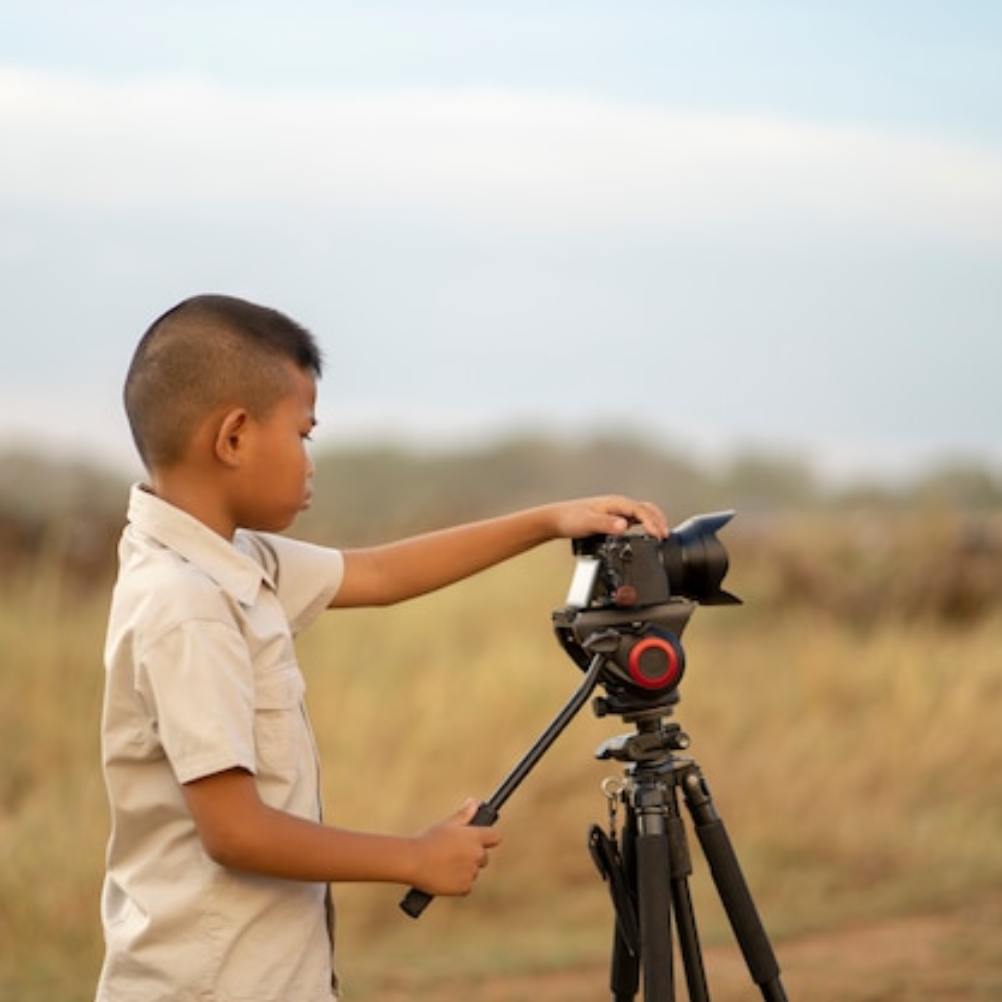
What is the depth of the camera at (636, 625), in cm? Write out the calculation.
Edges: (646, 533), (646, 713)
True size ≈ 25.9 cm
Size in the image = 713 - 533 = 180 px
Focal length ≈ 2030 px
Distance from the camera = focal length · true size / size in the image = 2030 · 25.9 / 180 = 292.1 cm
